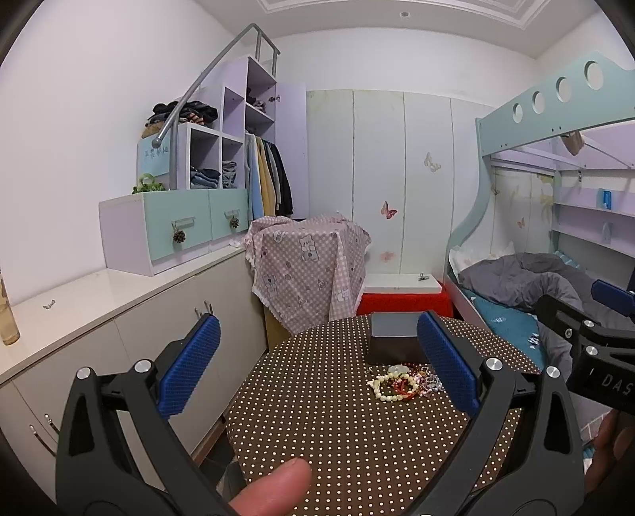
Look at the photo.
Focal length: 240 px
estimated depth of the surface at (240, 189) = 1.3 meters
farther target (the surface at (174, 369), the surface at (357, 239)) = The surface at (357, 239)
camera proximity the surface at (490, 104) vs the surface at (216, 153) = The surface at (216, 153)
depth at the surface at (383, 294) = 1.6 meters
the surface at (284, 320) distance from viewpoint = 1.3 meters
